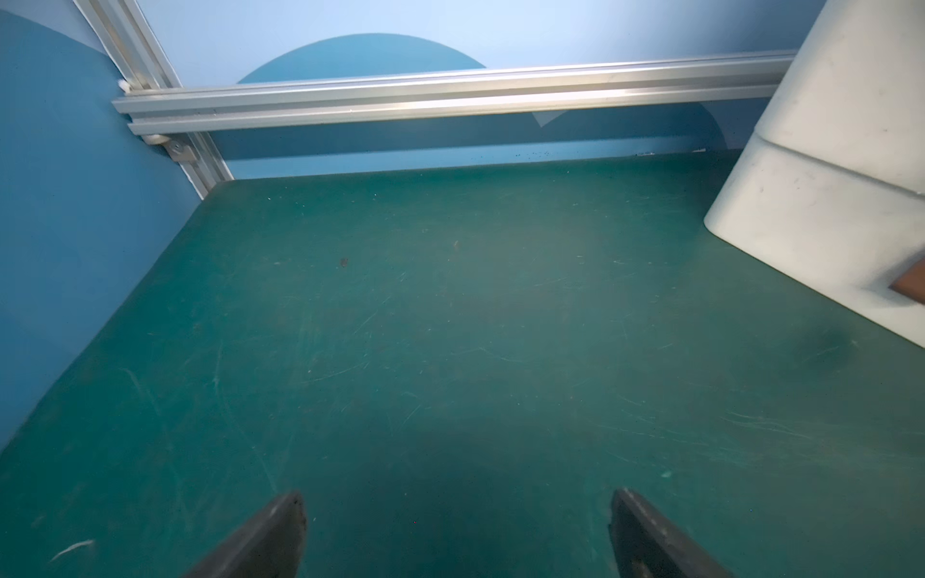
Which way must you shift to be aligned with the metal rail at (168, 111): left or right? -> Going by the photo, left.
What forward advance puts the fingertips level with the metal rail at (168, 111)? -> About 12.0 inches along the axis.
